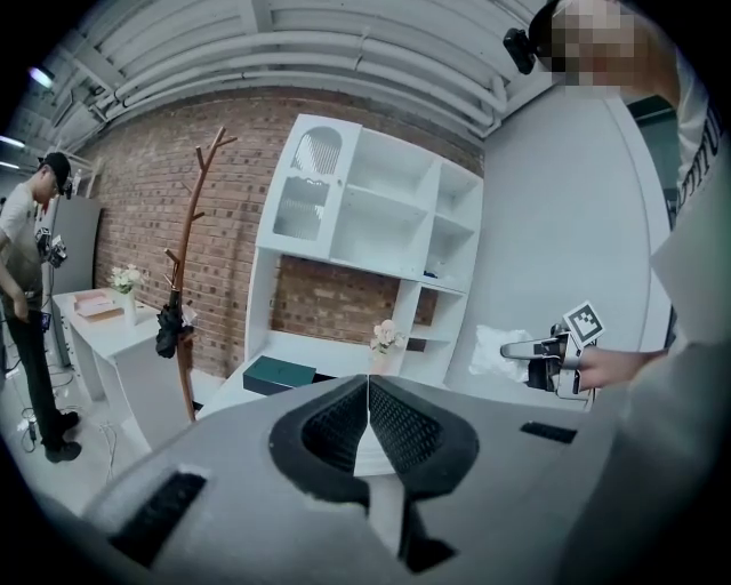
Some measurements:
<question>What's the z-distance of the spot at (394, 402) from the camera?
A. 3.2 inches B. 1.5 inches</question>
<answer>A</answer>
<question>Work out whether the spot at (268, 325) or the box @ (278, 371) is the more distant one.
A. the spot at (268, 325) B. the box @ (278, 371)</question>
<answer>A</answer>
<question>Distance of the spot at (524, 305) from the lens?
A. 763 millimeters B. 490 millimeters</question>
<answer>A</answer>
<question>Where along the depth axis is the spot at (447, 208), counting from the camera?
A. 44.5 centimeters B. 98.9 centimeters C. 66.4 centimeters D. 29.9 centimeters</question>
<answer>B</answer>
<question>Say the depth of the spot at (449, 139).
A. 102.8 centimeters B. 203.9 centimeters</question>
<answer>A</answer>
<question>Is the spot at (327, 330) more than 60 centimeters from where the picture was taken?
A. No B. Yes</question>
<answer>B</answer>
